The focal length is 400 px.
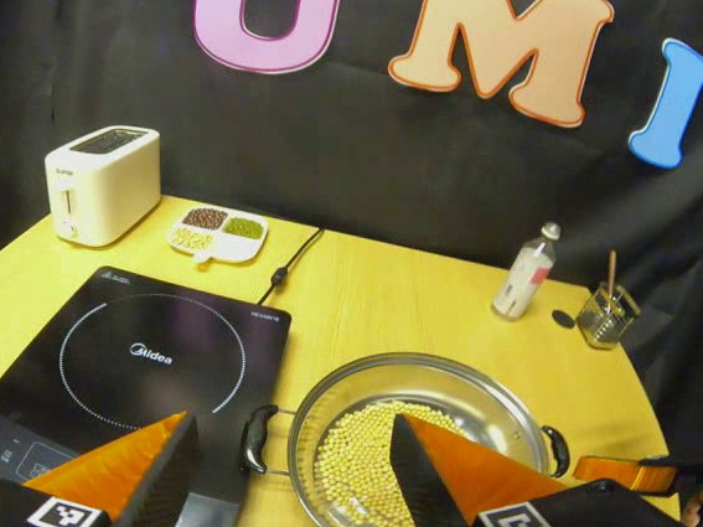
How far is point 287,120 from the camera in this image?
0.605 meters

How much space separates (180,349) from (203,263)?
22.9 cm

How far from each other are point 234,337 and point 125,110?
547mm

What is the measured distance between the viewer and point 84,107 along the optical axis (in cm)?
59.4

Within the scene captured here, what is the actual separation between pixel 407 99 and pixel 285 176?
0.259 meters

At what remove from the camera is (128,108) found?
0.599 metres

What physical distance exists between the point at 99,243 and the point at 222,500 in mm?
460

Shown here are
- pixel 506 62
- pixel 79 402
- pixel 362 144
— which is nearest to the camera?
pixel 79 402

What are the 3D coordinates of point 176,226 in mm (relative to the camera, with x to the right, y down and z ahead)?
(-287, -69, 605)

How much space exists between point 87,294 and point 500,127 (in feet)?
2.134

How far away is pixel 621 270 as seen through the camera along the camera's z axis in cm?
73.9

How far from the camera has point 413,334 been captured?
54.2 centimetres

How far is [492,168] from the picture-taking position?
629 mm

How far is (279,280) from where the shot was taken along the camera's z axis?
0.537 m

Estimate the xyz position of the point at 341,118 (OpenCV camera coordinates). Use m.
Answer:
(-0.011, -0.263, 0.595)

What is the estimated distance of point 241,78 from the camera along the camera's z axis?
0.561 metres

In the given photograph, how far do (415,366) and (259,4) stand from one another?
0.620m

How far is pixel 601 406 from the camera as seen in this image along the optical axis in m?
0.494

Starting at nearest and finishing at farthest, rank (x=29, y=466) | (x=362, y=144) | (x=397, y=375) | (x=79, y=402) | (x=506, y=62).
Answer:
(x=29, y=466), (x=79, y=402), (x=397, y=375), (x=506, y=62), (x=362, y=144)

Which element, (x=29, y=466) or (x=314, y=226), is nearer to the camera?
(x=29, y=466)

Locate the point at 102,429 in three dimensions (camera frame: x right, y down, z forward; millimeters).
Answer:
(-201, 162, 256)

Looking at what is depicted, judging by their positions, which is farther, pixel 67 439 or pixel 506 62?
pixel 506 62

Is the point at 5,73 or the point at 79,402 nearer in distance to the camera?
the point at 79,402
